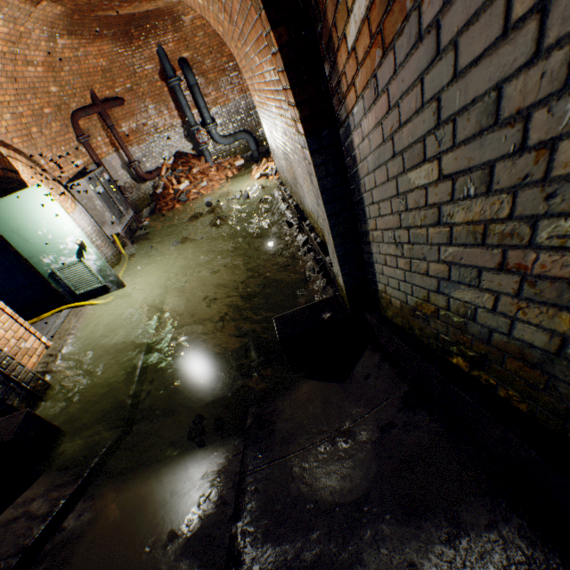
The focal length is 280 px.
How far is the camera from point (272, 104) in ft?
12.5

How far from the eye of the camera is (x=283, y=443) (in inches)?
83.8

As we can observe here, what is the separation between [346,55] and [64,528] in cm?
378

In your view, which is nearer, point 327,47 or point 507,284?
point 507,284

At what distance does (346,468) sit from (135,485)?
1975mm

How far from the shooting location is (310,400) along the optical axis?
8.06ft

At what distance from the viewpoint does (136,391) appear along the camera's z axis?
12.7 ft

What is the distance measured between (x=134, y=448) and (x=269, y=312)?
225 centimetres

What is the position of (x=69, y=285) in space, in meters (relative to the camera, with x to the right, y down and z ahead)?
(-4.01, 0.01, 5.31)

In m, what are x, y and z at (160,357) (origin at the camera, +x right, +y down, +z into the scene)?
(-1.91, 1.12, 4.38)

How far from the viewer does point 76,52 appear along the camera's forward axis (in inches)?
252

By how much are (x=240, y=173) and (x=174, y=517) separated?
9091mm

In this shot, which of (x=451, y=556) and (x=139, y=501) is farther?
(x=139, y=501)

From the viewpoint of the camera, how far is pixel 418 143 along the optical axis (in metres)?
1.07

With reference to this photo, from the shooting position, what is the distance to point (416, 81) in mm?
943

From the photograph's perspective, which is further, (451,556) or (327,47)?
(327,47)

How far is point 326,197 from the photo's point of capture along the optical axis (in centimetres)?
201

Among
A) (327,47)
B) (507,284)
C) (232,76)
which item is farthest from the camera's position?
(232,76)

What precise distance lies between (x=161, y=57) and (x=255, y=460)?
10408 mm

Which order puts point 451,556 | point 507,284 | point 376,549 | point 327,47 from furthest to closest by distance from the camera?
point 327,47
point 376,549
point 451,556
point 507,284

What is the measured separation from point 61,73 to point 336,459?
908cm

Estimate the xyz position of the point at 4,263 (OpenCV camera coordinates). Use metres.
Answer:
(-5.14, -0.40, 5.23)

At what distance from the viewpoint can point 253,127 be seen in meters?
10.5
